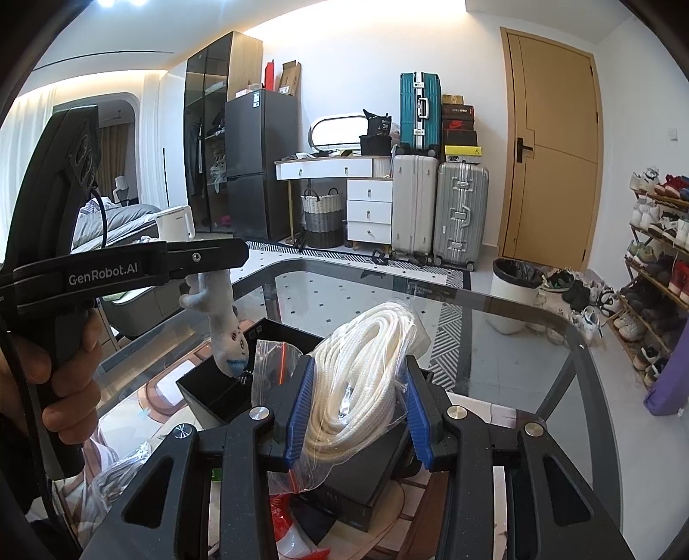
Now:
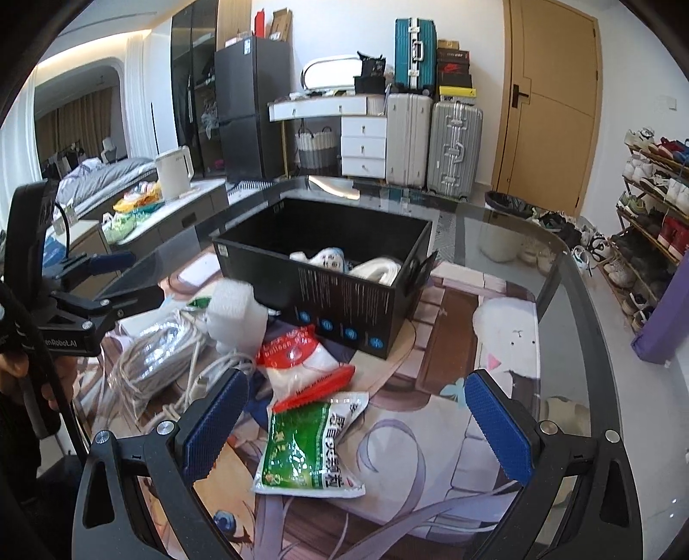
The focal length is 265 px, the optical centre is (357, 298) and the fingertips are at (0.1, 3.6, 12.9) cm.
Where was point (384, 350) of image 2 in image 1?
[364, 528]
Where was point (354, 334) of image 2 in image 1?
[332, 512]
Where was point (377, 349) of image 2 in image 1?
[356, 526]
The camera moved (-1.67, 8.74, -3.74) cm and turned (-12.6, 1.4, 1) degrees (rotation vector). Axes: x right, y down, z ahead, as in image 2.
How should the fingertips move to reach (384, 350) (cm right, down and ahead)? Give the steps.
Match in image 1: (364, 528)
Lens distortion: too large to triangulate
Depth by eye ~ 20.1 cm
Right of the camera = (x - centre x) * depth / focal length = (384 - 357) * 20.1 / 265 = 2.0 cm
Down from the camera = (y - centre y) * depth / focal length = (350 - 298) * 20.1 / 265 = 3.9 cm
From the fingertips = (right, down, depth) - fingertips = (2.0, 3.9, 20.1) - (0.1, 3.6, 12.9) = (1.9, 0.3, 7.2) cm
Between the fingers? no
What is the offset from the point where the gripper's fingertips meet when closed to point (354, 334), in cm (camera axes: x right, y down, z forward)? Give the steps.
Match in image 1: (332, 512)
Lens distortion: too large to triangulate
Depth by eye ~ 20.4 cm
Right of the camera = (x - centre x) * depth / focal length = (354 - 357) * 20.4 / 265 = -0.2 cm
Down from the camera = (y - centre y) * depth / focal length = (334 - 298) * 20.4 / 265 = 2.8 cm
From the fingertips = (right, down, depth) - fingertips = (-0.2, 2.8, 20.4) - (0.1, 3.6, 12.9) = (-0.3, -0.8, 7.5) cm
Between the fingers? no
